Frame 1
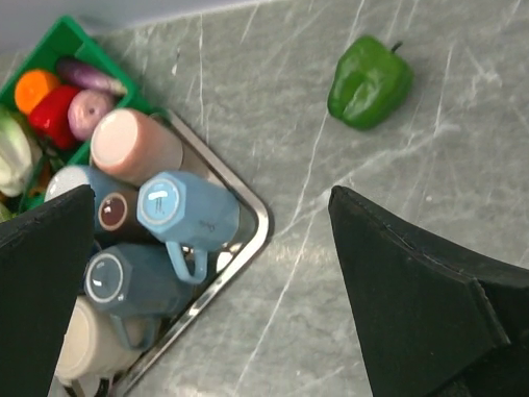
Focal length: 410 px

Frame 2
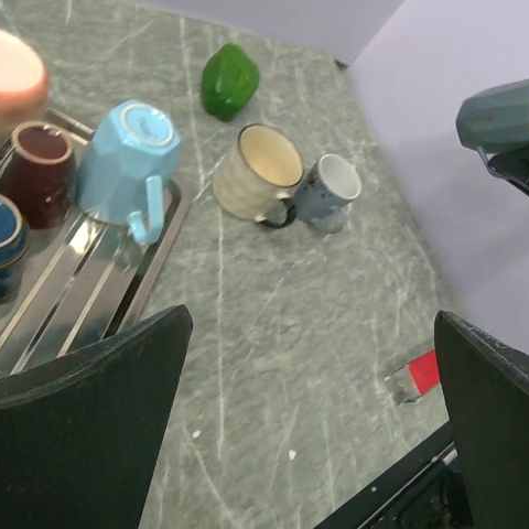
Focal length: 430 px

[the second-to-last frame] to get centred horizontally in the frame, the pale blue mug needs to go right.
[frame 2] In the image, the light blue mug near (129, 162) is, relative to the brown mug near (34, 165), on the right.
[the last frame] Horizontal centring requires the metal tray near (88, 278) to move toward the right.
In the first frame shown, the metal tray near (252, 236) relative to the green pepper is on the left.
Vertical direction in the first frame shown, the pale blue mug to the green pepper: up.
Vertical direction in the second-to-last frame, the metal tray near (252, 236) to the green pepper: up.
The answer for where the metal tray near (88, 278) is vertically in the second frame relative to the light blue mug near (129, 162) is down.
